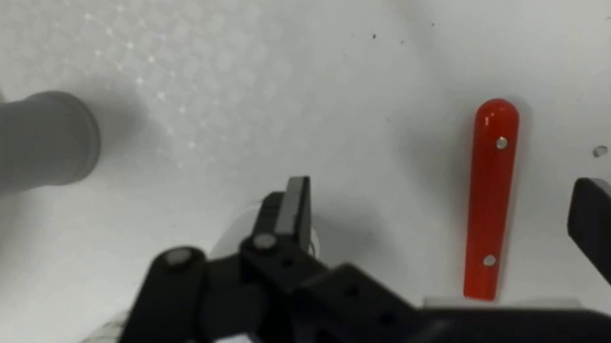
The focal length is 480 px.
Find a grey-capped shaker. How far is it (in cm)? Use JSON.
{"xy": [15, 145], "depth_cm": 18.6}
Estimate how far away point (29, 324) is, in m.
0.253
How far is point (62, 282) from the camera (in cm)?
24.6
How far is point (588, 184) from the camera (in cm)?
15.2
